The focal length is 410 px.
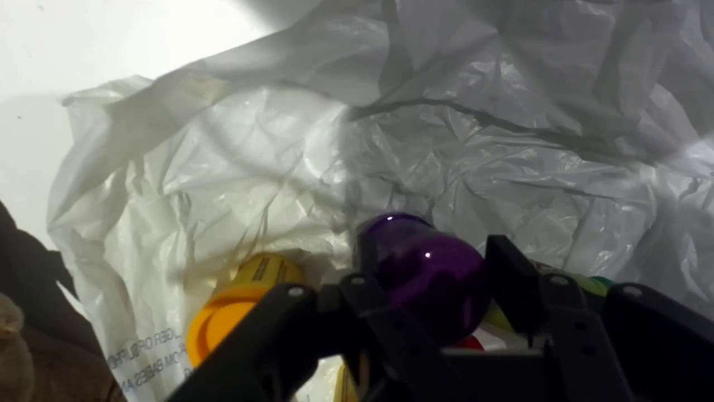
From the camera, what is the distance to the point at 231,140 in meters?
0.17

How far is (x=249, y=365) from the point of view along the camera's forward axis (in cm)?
8.9

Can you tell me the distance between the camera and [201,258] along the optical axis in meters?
0.18

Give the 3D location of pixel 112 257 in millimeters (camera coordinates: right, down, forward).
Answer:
(-101, 22, 169)

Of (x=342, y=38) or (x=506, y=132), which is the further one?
(x=506, y=132)

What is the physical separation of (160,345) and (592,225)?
22.1 cm

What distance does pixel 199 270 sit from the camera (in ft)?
0.61

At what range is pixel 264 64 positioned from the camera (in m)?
0.15

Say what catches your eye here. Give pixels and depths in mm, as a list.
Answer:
- orange-lidded tub (240, 304): 167 mm

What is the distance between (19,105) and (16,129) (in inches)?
0.47

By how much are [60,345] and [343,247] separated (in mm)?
152

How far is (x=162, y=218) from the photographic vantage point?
0.572 ft

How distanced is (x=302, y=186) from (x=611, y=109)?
13.8 cm

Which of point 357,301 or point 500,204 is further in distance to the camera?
point 500,204

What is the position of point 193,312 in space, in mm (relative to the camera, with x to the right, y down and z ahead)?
(-76, 50, 187)

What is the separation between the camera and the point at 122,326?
17.5cm

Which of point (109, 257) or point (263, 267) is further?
point (263, 267)

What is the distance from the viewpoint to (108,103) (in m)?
0.15
